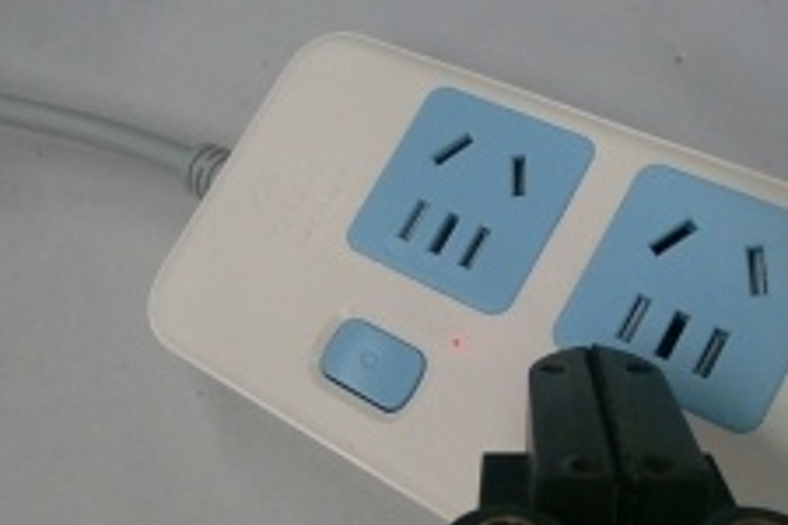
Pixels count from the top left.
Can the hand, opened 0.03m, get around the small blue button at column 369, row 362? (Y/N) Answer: Y
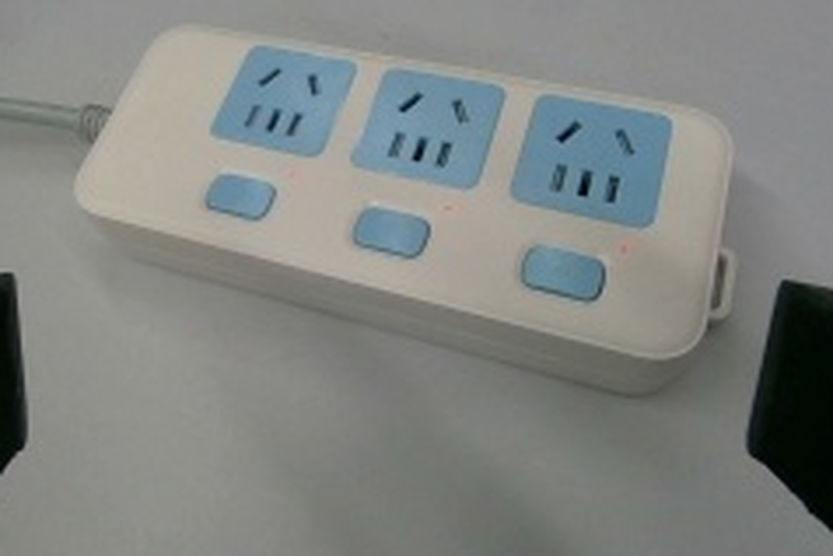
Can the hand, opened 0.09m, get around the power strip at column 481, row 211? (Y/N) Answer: Y
